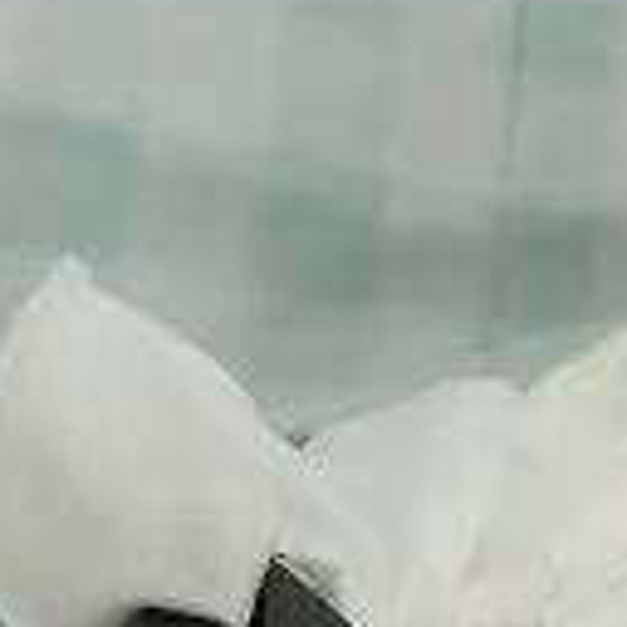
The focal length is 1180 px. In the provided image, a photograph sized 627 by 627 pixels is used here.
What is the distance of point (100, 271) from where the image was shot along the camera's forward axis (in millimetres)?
330

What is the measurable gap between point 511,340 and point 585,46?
102mm

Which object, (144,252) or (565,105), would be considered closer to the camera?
(144,252)

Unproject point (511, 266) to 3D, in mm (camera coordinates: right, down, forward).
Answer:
(63, -15, 381)

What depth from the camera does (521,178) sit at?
38.6cm

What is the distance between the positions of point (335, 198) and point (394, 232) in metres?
0.022

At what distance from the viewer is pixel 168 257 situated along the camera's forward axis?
338mm

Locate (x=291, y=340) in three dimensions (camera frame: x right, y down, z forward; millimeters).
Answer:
(-7, 8, 349)

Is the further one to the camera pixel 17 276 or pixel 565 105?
pixel 565 105

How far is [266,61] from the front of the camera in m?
0.358

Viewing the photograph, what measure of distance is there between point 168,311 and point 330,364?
0.052 meters

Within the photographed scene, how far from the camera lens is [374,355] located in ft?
1.177

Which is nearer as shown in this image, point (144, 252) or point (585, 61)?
point (144, 252)

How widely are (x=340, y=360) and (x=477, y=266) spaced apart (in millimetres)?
56

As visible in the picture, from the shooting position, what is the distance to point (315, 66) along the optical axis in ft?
1.193

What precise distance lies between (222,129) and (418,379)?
9.6cm

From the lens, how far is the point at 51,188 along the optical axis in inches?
12.91

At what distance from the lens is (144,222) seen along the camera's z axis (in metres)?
0.337

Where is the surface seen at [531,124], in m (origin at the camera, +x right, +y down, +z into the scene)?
(0.070, -0.061, 0.390)

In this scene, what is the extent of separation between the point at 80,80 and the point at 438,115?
113mm

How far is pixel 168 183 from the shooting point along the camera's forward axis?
1.120 ft
